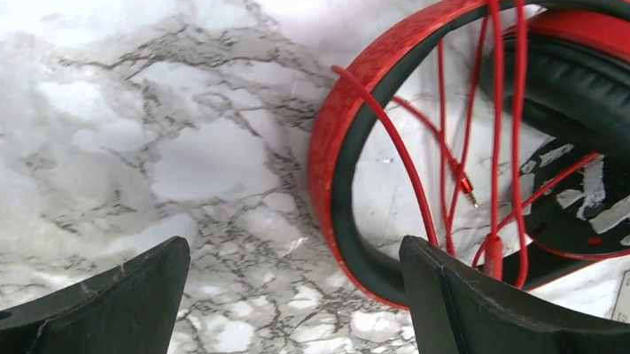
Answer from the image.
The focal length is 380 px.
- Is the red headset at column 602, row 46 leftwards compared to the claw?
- no
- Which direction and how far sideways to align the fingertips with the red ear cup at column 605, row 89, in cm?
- right by 12.0 cm
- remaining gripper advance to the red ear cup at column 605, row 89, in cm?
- approx. 4.4 cm
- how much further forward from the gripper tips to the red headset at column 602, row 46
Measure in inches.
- approx. 2.2 in
